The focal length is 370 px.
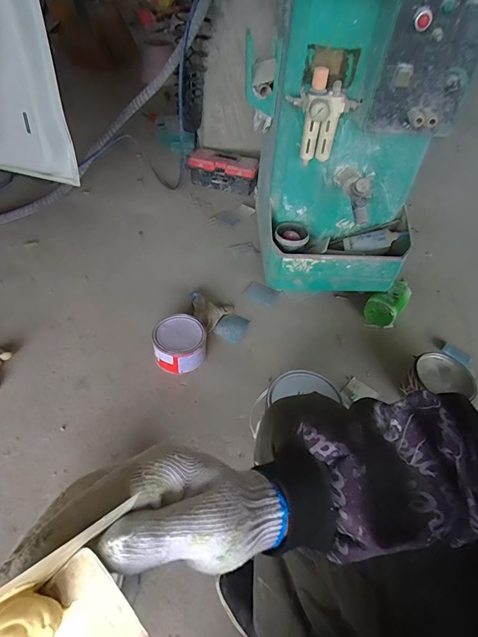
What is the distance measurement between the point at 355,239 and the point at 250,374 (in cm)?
49.9

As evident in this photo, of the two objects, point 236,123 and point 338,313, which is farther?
point 236,123

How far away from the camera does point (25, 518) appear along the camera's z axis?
688mm

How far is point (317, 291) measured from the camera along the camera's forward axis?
1083mm

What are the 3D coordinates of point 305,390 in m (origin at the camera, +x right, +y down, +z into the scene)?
(0.135, 0.146, 0.742)

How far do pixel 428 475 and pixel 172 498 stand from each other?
0.196 meters

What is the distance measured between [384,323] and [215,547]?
39.38 inches

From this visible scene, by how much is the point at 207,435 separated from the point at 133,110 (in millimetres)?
1140

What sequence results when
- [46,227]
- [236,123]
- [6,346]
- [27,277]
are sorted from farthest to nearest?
[236,123], [46,227], [27,277], [6,346]

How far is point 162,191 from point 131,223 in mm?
254

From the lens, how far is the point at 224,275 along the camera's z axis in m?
1.224

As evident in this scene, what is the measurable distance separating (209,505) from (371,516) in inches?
4.81

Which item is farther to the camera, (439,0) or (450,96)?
(450,96)

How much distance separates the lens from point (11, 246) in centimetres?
124.1

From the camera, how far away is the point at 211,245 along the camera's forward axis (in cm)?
131.9

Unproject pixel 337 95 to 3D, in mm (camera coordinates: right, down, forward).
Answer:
(209, -474, 775)

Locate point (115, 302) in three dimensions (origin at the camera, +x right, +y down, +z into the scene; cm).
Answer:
(-38.1, -5.1, 112.9)

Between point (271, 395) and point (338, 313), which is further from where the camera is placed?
point (338, 313)

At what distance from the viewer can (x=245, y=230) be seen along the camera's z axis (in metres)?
1.426

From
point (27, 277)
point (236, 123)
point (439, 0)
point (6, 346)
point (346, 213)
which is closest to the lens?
point (439, 0)

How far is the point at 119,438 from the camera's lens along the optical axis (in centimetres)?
79.9

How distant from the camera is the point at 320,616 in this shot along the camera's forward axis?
0.457 m

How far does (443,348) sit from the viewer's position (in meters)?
1.069
